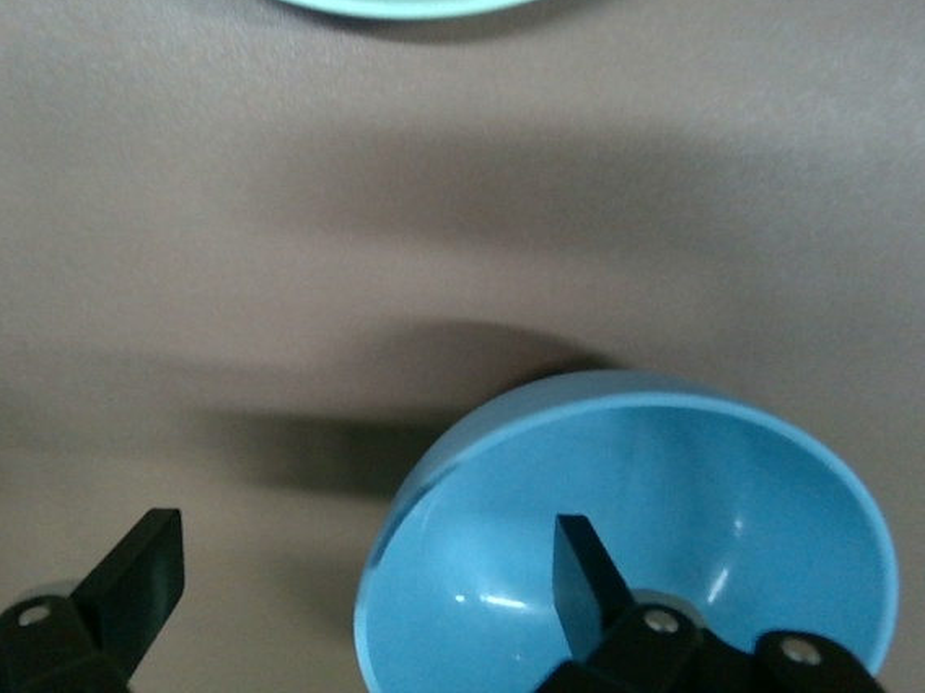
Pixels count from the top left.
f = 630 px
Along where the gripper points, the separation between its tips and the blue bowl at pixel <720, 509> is 29 mm.
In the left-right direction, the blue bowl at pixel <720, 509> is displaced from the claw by 106 mm to the right.
